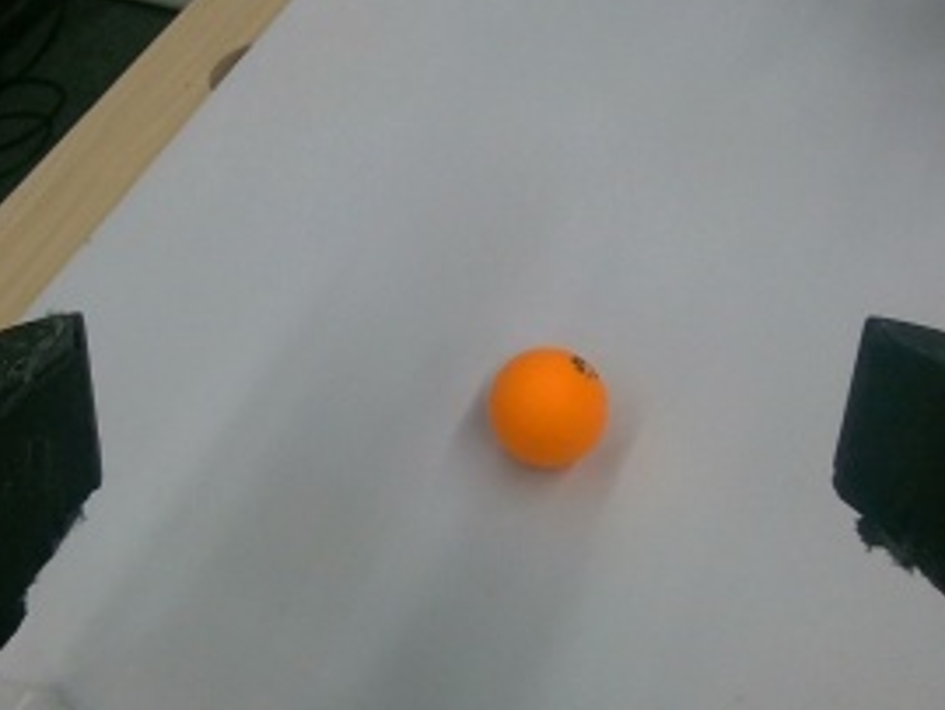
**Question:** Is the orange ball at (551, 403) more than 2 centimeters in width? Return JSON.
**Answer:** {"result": true}

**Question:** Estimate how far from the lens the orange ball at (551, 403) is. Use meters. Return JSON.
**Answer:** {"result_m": 0.248}

